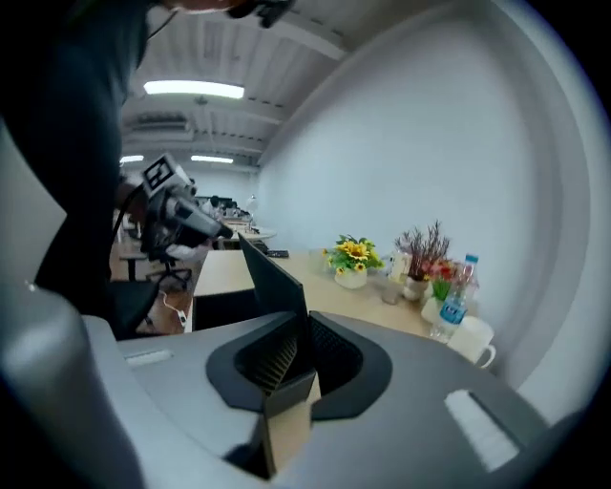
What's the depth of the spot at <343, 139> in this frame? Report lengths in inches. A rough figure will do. 46 inches.
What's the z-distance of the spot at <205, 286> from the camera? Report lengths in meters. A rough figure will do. 0.42 meters.
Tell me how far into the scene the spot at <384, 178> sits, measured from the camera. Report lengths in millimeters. 870 millimeters.
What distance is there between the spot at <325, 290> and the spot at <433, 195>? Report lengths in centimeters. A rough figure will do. 76 centimeters.
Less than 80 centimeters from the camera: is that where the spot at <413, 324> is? Yep.
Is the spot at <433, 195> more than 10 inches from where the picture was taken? Yep.
